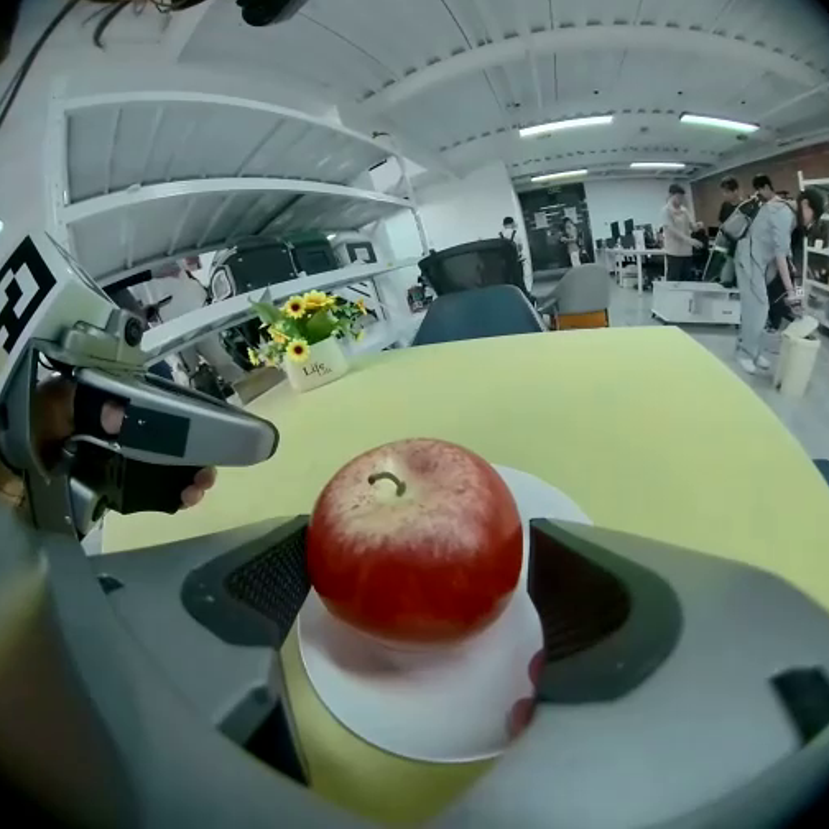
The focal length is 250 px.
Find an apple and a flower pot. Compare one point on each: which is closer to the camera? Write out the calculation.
Apple: pixel (415, 532), depth ≈ 5.7 cm
Flower pot: pixel (328, 362), depth ≈ 43.8 cm
Comparison: 5.7 < 43.8
Closer: apple
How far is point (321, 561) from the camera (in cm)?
6.1
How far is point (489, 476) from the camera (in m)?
0.07
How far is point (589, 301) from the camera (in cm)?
114.9
